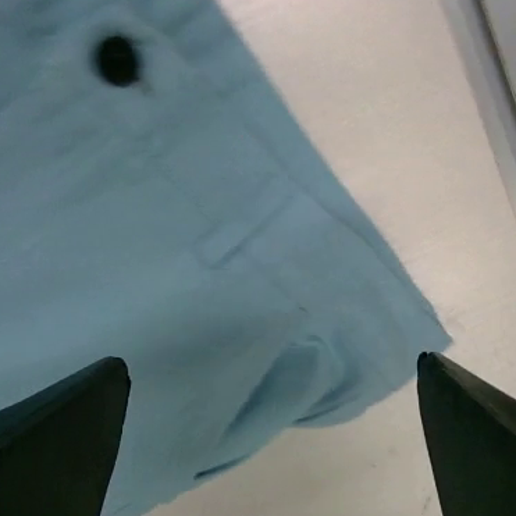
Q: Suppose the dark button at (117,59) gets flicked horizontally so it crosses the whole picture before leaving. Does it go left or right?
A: Right.
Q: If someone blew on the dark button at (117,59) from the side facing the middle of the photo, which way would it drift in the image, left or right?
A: Left.
